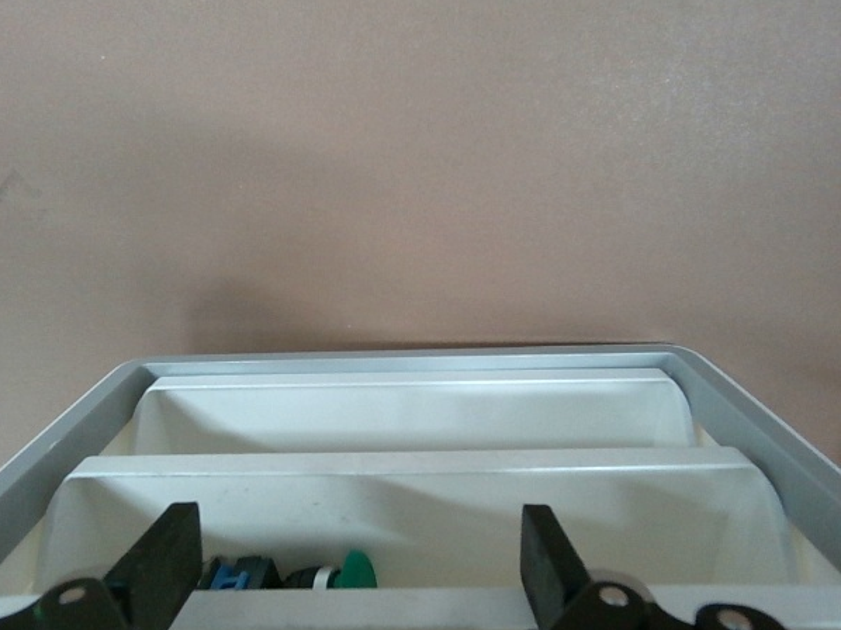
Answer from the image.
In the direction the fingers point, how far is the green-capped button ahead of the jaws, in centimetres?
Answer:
4.0 cm.
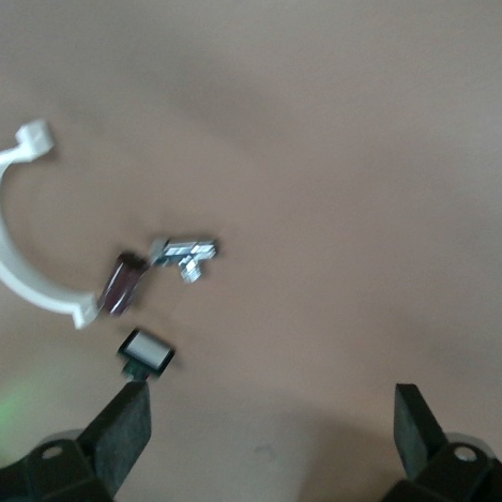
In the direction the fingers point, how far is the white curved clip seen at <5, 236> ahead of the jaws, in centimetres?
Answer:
26.0 cm.
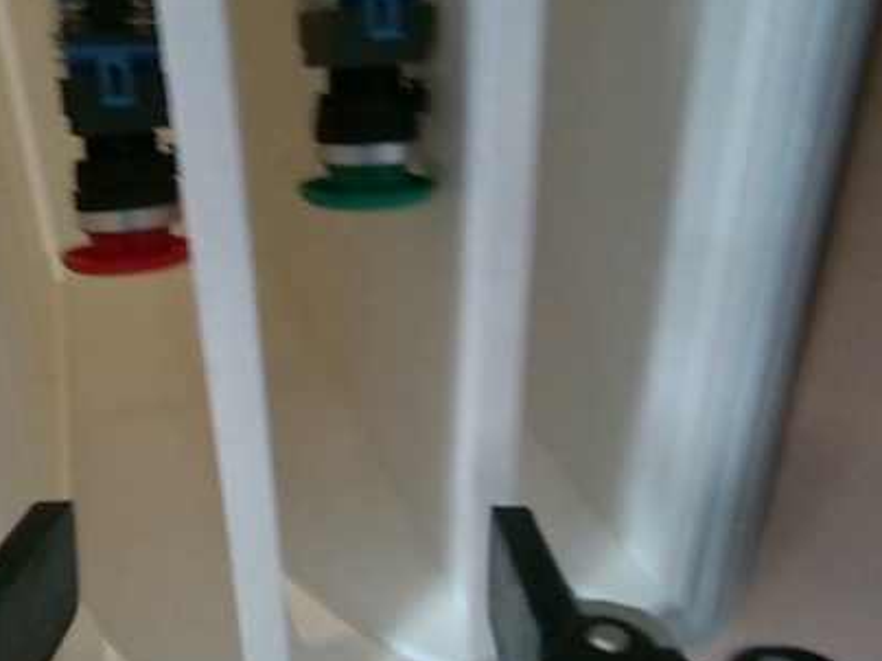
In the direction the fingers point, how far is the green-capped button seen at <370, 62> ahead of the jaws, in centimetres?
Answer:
6.7 cm.
